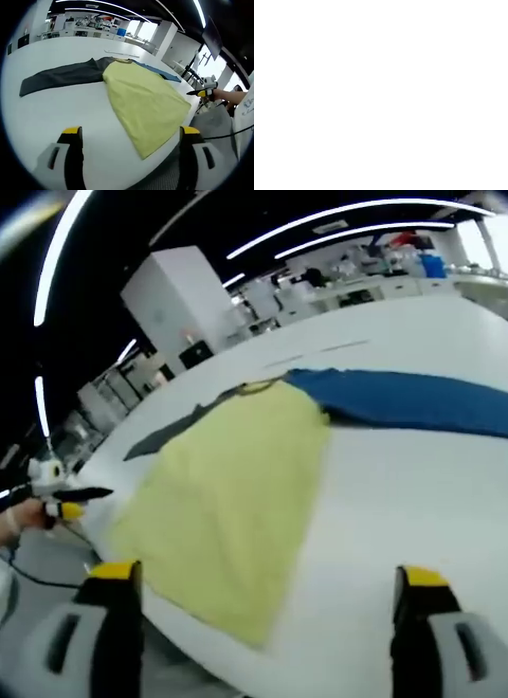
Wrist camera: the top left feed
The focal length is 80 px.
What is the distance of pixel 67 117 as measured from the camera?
132 millimetres

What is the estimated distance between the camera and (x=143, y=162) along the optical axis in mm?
121

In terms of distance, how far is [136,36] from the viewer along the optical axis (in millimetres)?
4722

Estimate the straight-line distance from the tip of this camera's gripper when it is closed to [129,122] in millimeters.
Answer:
62

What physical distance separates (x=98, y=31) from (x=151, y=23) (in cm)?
501.3

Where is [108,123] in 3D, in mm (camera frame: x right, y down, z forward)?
(-45, 66, 164)

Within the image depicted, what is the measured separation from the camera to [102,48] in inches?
20.94

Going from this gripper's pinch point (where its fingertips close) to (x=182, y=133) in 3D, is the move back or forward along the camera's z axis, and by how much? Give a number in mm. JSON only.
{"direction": "back", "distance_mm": 48}

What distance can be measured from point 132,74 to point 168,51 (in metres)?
5.563

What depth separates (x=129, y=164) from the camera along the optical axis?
0.112 m

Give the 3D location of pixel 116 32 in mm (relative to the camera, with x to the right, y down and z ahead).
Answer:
(-474, -2036, 2300)

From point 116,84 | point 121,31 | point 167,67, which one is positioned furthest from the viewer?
point 121,31

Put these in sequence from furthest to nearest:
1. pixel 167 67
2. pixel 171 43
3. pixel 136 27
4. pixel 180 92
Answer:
pixel 136 27 → pixel 171 43 → pixel 167 67 → pixel 180 92

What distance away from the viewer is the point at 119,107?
20.5cm

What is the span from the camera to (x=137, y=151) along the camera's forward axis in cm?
13.8

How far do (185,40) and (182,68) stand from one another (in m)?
3.549

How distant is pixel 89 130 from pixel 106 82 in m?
0.161

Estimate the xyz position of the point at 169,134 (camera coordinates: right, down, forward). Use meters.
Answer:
(0.109, 0.117, 0.192)

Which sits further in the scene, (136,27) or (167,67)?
(136,27)

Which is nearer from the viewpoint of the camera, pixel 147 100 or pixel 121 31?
pixel 147 100

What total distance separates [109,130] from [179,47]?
570.4 cm

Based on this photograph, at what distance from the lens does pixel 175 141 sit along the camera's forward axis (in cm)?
17.8

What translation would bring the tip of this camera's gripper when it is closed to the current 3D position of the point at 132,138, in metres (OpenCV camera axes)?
(0.007, 0.047, 0.032)

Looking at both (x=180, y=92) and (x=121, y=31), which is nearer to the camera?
(x=180, y=92)

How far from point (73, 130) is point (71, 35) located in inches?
94.43

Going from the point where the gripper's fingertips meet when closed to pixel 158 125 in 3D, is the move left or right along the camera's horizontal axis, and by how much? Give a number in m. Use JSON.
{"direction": "right", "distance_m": 0.079}

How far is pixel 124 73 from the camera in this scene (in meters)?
0.338
